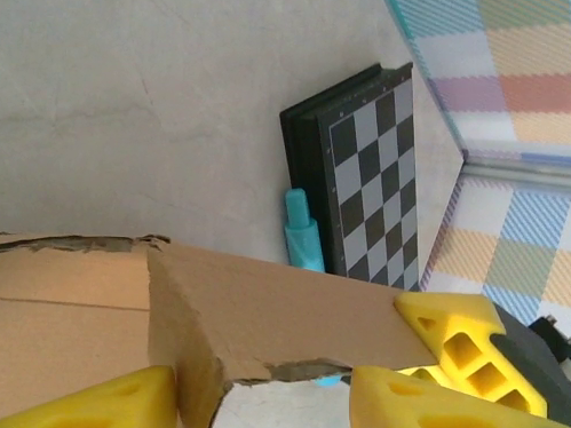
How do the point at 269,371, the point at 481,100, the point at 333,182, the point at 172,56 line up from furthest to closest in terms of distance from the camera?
the point at 481,100
the point at 333,182
the point at 172,56
the point at 269,371

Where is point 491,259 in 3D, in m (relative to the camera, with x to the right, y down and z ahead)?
(0.356, 0.079, 0.794)

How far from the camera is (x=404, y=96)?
502 millimetres

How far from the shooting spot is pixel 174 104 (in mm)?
324

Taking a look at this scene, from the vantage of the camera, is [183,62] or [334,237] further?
[334,237]

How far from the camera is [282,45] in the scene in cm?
39.9

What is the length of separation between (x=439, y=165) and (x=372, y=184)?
0.950 feet

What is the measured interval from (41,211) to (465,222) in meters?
0.751

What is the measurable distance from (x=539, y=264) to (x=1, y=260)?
0.773 m

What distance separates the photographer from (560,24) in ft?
1.636

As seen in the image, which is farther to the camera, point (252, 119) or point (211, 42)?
point (252, 119)

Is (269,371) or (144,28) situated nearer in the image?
(269,371)

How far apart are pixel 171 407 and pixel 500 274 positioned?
0.796 metres

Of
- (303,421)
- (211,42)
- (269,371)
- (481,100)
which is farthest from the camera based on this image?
(481,100)

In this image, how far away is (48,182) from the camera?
0.870 ft

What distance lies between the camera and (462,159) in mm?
802

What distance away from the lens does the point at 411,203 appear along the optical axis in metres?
0.570

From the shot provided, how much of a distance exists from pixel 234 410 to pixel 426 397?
0.412 metres

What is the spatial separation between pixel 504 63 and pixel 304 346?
0.597 meters

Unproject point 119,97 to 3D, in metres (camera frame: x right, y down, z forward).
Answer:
(-0.109, -0.076, 0.290)

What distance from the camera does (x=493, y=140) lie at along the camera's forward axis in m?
0.768

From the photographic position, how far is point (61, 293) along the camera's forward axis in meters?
0.260

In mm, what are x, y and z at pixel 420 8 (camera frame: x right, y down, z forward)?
(160, -245, 545)
